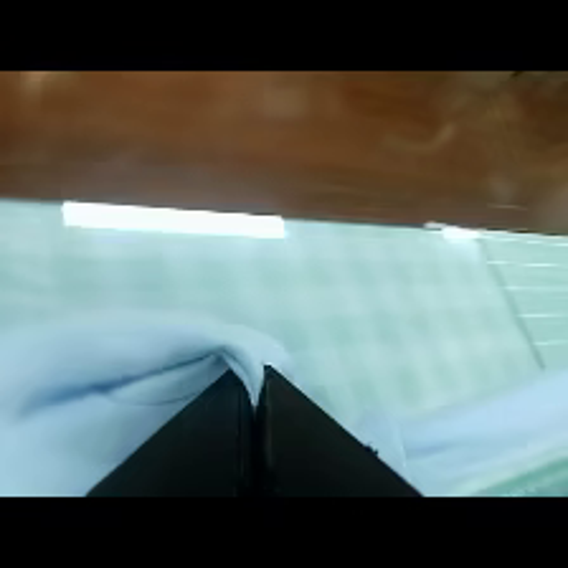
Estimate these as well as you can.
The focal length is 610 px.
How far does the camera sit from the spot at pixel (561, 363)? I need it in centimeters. 96.5
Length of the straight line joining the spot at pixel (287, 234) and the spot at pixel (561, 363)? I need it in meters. 0.519
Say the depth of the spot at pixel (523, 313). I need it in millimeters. 979
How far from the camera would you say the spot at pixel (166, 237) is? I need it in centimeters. 65.5
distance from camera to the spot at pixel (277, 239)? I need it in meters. 0.750
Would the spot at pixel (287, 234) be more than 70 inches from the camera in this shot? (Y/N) N.
